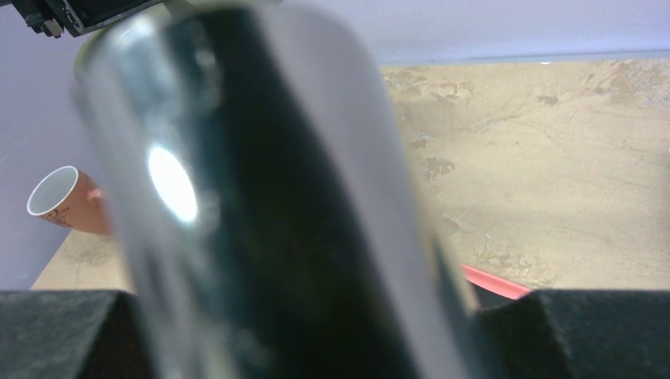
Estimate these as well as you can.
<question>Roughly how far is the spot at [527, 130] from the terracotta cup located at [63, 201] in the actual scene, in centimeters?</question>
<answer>60.9</answer>
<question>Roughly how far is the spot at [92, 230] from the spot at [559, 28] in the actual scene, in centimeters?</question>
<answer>73.2</answer>
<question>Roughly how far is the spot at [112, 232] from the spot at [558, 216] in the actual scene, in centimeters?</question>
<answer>62.2</answer>
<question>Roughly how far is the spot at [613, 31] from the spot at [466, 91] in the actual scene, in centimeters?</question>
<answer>19.4</answer>
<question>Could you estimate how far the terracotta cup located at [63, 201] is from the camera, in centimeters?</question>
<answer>45.5</answer>
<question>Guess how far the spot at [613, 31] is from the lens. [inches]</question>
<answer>17.3</answer>
